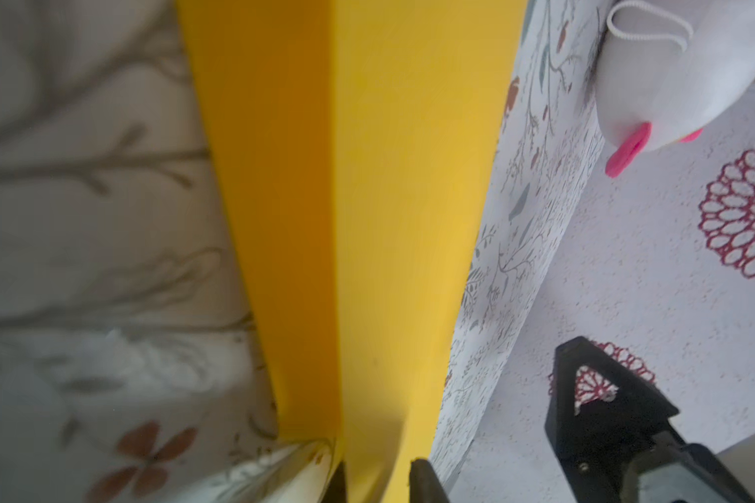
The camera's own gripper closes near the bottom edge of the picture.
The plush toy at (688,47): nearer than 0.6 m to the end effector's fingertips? Yes
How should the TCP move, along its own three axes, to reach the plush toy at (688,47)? 0.161 m right, 0.115 m up, 0.145 m forward
